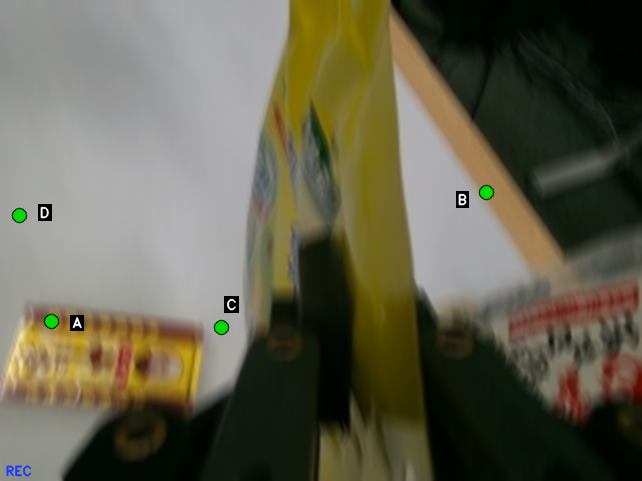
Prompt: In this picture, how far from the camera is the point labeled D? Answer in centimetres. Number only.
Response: 33.5

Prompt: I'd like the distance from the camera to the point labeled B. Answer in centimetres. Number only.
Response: 50.6

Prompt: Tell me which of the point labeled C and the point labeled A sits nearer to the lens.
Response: point labeled A

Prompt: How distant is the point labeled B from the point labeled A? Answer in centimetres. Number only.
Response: 43.9

